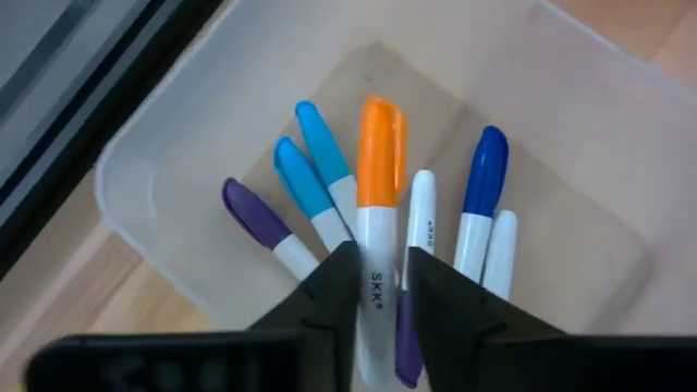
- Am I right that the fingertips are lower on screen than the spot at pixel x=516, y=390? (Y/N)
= N
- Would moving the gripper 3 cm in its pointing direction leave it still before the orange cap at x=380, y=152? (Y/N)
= N
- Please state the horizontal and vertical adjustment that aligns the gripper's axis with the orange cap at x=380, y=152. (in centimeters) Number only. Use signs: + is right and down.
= [-0.1, -3.1]
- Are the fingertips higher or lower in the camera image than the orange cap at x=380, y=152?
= lower
